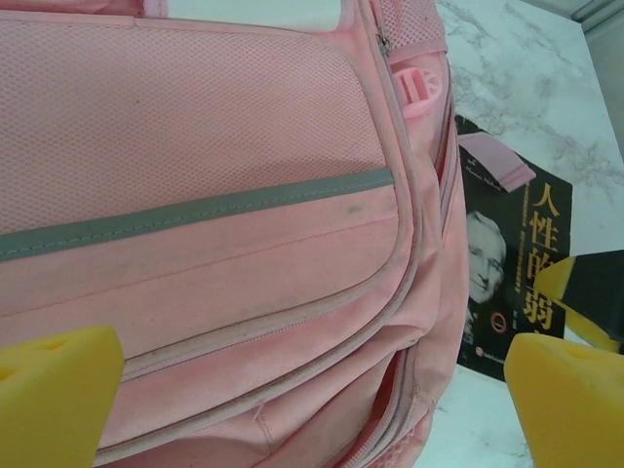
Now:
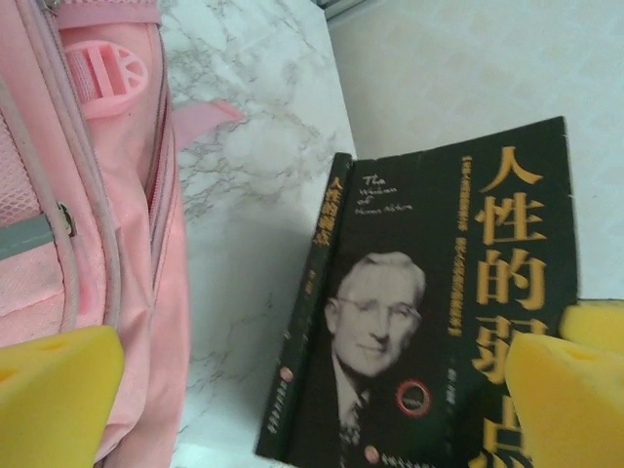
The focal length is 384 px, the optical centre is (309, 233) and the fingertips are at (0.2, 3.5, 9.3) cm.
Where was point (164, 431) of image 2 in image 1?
[449, 345]
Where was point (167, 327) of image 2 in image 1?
[451, 271]
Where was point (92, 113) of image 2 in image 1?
[405, 114]
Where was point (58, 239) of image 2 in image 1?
[395, 183]
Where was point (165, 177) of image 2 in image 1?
[449, 160]
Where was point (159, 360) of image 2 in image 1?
[446, 293]
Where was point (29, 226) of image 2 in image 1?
[382, 172]
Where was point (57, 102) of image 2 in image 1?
[390, 107]
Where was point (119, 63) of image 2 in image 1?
[424, 79]
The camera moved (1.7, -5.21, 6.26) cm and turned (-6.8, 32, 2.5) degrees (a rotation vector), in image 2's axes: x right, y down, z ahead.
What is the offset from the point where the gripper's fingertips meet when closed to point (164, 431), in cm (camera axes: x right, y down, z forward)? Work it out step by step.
Match in image 1: (449, 345)
Lens distortion: small
With the camera's turn undone = (449, 345) rotated by (6.8, -32, -2.5) degrees = (230, 291)
Parallax in y = 291 - 431 = -140 px
Pixels from centre = 291 - 233 = 58 px
Depth = (focal length * move down - pixels from centre * move ahead) / parallax = (384 * (-5.21) - 58 * 6.26) / (-140) = (-2000.64 - 363.08) / (-140) = -2363.72 / (-140) = 16.9 cm
Right of the camera = (x - centre x) * depth / focal length = (164 - 309) * 16.9 / 384 = -6.4 cm
Down from the camera = (y - centre y) * depth / focal length = (431 - 233) * 16.9 / 384 = 8.7 cm
From the fingertips = (right, down, depth) - fingertips = (-6.4, 8.7, 16.9) - (0.2, 3.5, 9.3) = (-6.6, 5.2, 7.6) cm
Would the fingertips close on that exact spot? no
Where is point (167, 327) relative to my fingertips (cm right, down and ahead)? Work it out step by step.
Match in image 1: (451, 271)
Lens distortion: small
With the camera's turn undone = (451, 271) rotated by (6.8, -32, -2.5) degrees = (230, 222)
Parallax in y = 222 - 327 = -105 px
Pixels from centre = 222 - 233 = -11 px
Depth = (focal length * move down - pixels from centre * move ahead) / parallax = (384 * (-5.21) - (-11) * 6.26) / (-105) = (-2000.64 - (-68.86)) / (-105) = -1931.78 / (-105) = 18.4 cm
Right of the camera = (x - centre x) * depth / focal length = (167 - 309) * 18.4 / 384 = -6.8 cm
Down from the camera = (y - centre y) * depth / focal length = (327 - 233) * 18.4 / 384 = 4.5 cm
From the fingertips = (right, down, depth) - fingertips = (-6.8, 4.5, 18.4) - (0.2, 3.5, 9.3) = (-7.0, 1.0, 9.1) cm
Would the fingertips close on that exact spot? no
